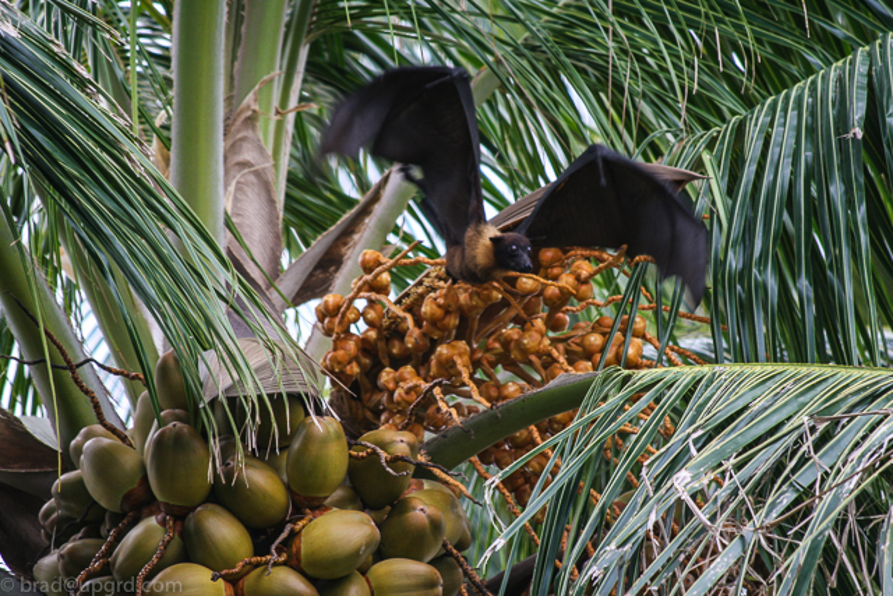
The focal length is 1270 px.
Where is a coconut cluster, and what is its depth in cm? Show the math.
Pixel: (472, 349)
Opposite edges: (324, 363), (650, 338)
Size in pixels = sqrt((650 - 324)^2 + (363 - 338)^2) = 327 px
True size ≈ 68.6 cm
Distance from the camera = focal length * true size / size in pixels = 1270 * 68.6 / 327 = 266.4 cm
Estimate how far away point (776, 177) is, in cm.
262.2
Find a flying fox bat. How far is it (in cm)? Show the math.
Pixel: (539, 218)
Opposite edges: (332, 115), (706, 263)
Size in pixels = sqrt((706 - 332)^2 + (263 - 115)^2) = 402 px
True size ≈ 85.8 cm
Distance from the camera = focal length * true size / size in pixels = 1270 * 85.8 / 402 = 271.1 cm
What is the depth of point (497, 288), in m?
2.609
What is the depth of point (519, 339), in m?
2.590
